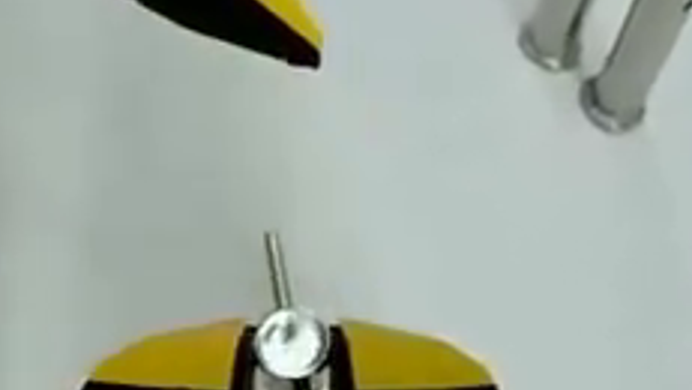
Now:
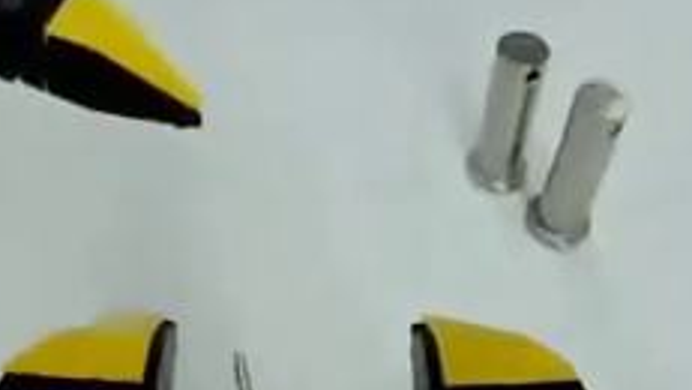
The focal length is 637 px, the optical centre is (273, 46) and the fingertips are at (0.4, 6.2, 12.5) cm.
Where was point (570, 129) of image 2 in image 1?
[639, 3]
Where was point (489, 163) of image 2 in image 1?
[545, 38]
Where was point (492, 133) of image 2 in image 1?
[552, 4]
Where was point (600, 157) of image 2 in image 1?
[670, 34]
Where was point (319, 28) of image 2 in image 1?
out of view
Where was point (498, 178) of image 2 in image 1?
[553, 54]
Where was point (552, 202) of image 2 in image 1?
[611, 81]
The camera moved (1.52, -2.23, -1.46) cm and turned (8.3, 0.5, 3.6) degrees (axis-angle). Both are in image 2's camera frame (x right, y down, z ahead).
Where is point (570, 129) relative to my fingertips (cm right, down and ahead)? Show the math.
Match in image 1: (639, 3)
Lens distortion: too large to triangulate
Depth ≈ 18.9 cm
Right of the camera ≈ 9.6 cm
Down from the camera ≈ 2.7 cm
Offset = (right, down, depth) - fingertips = (9.6, 2.7, 18.9) - (0.4, 6.2, 12.5) = (9.2, -3.5, 6.4) cm
Is that point where the fingertips would close? no
